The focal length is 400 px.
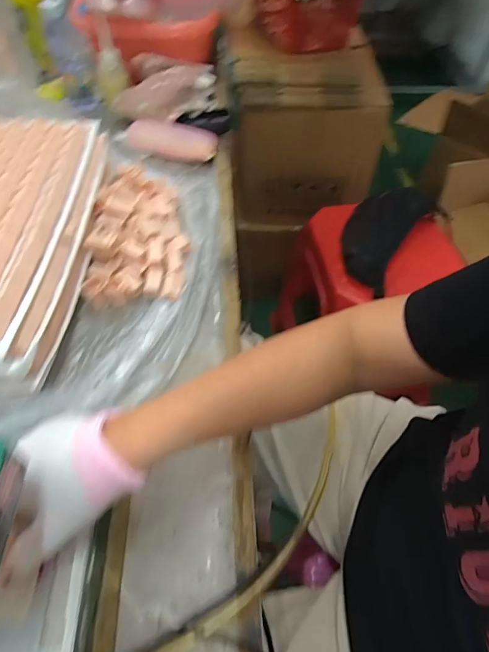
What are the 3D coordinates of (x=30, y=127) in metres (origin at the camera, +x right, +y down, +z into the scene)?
(-0.301, -0.283, 0.563)

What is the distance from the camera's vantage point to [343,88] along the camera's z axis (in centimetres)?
75.6

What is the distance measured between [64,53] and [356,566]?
91.9 cm

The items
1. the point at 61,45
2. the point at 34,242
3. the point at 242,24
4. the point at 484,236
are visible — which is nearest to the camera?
the point at 34,242

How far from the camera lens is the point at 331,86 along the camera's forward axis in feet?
2.456

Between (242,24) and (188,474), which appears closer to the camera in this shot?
(188,474)

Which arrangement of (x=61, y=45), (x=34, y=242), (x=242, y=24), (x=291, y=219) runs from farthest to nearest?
(x=291, y=219) > (x=242, y=24) > (x=61, y=45) > (x=34, y=242)

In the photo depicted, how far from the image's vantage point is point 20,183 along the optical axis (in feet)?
1.623

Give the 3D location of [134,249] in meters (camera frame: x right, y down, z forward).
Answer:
(-0.145, -0.104, 0.540)

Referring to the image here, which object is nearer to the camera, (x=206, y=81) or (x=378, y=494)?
(x=378, y=494)

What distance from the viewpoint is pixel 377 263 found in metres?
0.750

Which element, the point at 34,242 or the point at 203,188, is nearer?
the point at 34,242

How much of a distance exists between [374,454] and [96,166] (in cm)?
54.5

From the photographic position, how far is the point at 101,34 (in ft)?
2.323

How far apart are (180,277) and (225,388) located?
229 mm

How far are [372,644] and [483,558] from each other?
0.217 meters

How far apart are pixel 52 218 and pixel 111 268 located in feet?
0.301

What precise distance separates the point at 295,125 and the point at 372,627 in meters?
0.814

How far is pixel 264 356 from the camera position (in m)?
0.360

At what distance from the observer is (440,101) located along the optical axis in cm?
131.2

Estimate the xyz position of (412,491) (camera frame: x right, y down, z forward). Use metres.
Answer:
(0.191, 0.184, 0.468)

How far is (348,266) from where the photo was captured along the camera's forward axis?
2.439 ft

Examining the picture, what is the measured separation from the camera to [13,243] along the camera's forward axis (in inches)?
17.86
